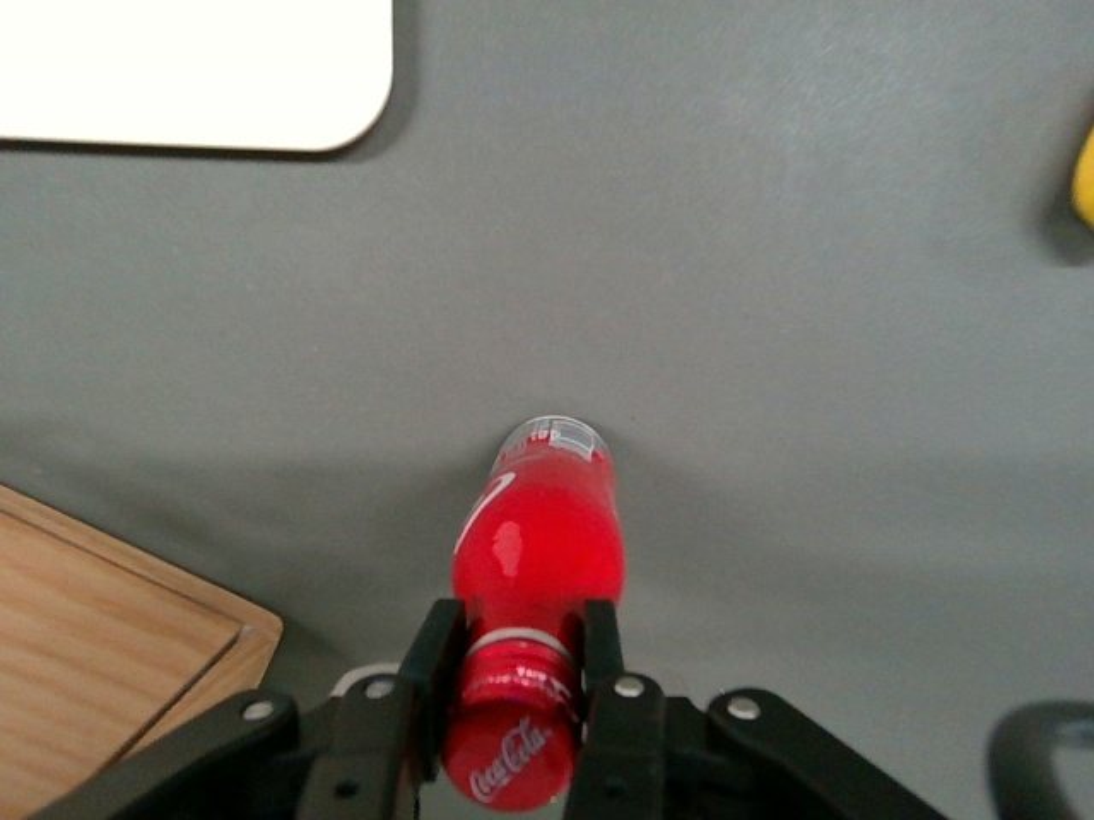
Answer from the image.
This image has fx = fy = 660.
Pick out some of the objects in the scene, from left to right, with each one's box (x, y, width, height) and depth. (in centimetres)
wooden cutting board: [0, 487, 282, 333]; 25.8 cm
white rectangular board: [0, 0, 393, 152]; 27.6 cm
black curved handle: [988, 702, 106, 118]; 35.1 cm

